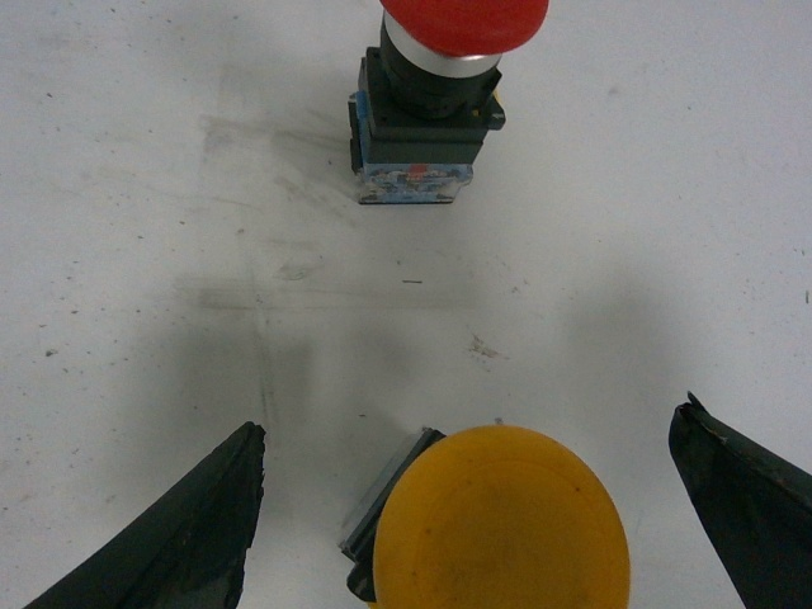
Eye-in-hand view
**Question:** the move, not forward, that aims the claw at the red button at [458, 28] (m)?
**Answer:** I'd say 0.002 m right and 0.068 m up.

**Question:** Exercise: find the lateral displacement from the fingertips to the yellow button at [497, 520]. Measure in m.
**Answer:** 0.005 m right to line up with the yellow button at [497, 520].

**Question:** Distance from the jaw tips to the red button at [458, 28] along the approach axis (m)?
**Answer:** Close to 0.037 m.

